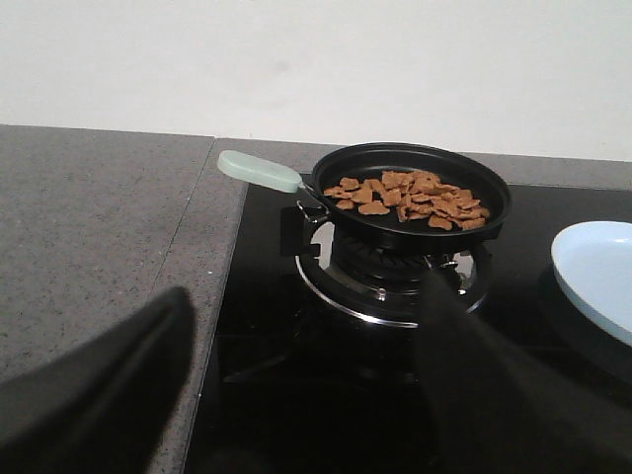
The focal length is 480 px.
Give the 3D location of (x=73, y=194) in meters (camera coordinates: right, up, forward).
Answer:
(-0.261, 0.023, 0.523)

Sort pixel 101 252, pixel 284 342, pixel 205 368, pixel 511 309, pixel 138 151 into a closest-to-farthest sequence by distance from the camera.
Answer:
pixel 205 368
pixel 284 342
pixel 511 309
pixel 101 252
pixel 138 151

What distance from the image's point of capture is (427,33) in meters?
0.604

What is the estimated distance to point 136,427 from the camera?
88mm

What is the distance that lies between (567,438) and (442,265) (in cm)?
29.4

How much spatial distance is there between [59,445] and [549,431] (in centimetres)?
6.9

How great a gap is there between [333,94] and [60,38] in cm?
34.6

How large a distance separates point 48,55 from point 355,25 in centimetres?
38.7

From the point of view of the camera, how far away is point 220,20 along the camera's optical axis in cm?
59.5

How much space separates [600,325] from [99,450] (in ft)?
1.348

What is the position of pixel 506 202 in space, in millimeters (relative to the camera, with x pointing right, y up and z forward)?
(152, 10, 391)

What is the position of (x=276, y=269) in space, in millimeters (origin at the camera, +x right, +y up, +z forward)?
(-36, -49, 435)

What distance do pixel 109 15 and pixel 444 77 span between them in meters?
0.425

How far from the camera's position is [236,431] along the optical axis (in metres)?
0.299

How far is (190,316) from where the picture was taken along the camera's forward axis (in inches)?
4.49

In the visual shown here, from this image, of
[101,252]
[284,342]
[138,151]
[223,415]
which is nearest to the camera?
[223,415]

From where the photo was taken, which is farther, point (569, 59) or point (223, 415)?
point (569, 59)

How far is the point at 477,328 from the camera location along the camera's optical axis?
96 mm

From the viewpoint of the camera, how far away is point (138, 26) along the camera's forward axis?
0.597 m

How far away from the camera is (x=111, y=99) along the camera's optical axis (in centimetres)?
64.7

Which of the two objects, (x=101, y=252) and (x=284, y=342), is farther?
(x=101, y=252)

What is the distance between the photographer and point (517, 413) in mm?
78

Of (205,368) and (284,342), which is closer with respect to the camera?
(205,368)
